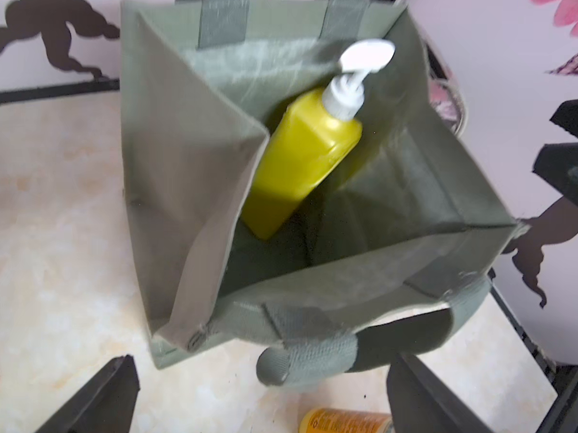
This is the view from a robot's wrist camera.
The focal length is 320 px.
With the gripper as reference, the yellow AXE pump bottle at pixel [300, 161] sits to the right.
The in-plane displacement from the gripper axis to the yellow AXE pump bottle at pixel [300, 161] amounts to 4.1 cm right and 3.3 cm down.
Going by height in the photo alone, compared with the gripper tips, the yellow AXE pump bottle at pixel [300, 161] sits higher.
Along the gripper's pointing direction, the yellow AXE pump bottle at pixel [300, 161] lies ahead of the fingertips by 24.5 cm.
